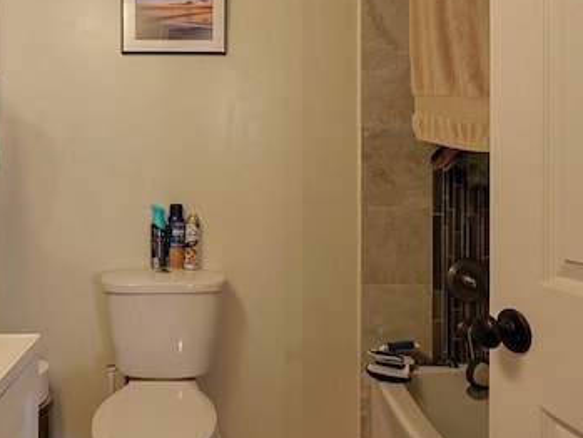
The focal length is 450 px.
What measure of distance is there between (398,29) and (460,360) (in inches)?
49.4

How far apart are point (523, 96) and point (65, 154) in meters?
1.43

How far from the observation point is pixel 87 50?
1510 mm

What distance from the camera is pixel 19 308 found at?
155cm

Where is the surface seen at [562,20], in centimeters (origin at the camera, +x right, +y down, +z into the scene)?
(36, -28, 68)

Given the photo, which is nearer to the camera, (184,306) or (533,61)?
(533,61)

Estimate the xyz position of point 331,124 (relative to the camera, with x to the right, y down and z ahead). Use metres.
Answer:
(0.14, -0.37, 1.75)

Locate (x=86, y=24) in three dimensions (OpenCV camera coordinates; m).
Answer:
(-0.77, -0.73, 1.50)

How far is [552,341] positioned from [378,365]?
107cm

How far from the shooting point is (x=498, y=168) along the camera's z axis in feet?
2.71

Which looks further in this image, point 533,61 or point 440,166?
point 440,166

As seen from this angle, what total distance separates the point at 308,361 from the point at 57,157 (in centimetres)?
123

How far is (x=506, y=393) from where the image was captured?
2.76ft

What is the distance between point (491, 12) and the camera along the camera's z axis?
82 centimetres

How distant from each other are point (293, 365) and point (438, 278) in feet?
2.07

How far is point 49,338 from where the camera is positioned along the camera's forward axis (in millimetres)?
1592

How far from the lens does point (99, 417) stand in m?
1.26

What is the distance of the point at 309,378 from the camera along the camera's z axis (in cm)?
182

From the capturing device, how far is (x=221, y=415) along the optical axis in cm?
174

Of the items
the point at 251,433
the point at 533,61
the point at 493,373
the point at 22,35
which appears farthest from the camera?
the point at 251,433

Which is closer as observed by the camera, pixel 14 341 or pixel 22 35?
pixel 14 341

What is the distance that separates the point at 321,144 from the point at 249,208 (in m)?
0.37

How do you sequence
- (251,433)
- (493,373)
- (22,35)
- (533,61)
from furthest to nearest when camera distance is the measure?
(251,433) > (22,35) > (493,373) > (533,61)
